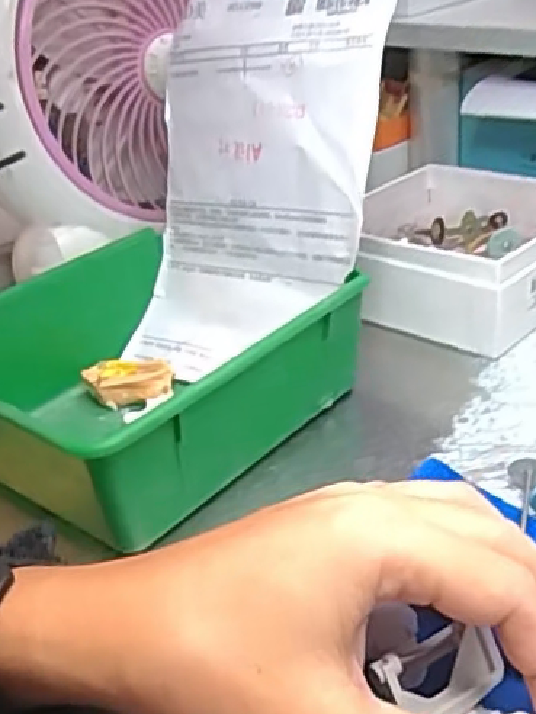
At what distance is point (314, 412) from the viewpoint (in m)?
0.393

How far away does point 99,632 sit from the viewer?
211 mm

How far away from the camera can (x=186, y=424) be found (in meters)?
0.313

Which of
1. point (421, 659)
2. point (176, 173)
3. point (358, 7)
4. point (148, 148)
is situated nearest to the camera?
point (421, 659)

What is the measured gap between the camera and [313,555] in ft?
0.677

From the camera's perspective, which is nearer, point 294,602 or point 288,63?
point 294,602

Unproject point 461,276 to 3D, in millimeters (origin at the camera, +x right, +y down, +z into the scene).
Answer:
(101, -42, 423)

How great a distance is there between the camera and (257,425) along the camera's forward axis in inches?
14.09

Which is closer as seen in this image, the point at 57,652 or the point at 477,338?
the point at 57,652

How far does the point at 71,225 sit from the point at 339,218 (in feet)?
0.697

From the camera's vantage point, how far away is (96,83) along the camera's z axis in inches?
20.64

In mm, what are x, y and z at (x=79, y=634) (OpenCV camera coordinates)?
(-50, 74, 211)

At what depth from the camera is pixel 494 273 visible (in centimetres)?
41.0

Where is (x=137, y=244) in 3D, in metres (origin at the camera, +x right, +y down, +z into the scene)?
(-0.072, -0.062, 0.458)

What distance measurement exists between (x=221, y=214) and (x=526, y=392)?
18.5cm

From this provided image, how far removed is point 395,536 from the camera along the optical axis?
0.680ft

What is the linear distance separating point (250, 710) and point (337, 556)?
4.3 centimetres

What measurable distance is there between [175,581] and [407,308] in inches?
10.91

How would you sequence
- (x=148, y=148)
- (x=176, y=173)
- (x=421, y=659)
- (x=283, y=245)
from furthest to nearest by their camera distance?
1. (x=148, y=148)
2. (x=176, y=173)
3. (x=283, y=245)
4. (x=421, y=659)

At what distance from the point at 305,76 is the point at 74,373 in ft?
0.624

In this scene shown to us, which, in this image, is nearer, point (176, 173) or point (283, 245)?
point (283, 245)

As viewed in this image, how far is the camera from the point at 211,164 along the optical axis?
1.459 feet

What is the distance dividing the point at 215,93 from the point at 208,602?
0.999 feet
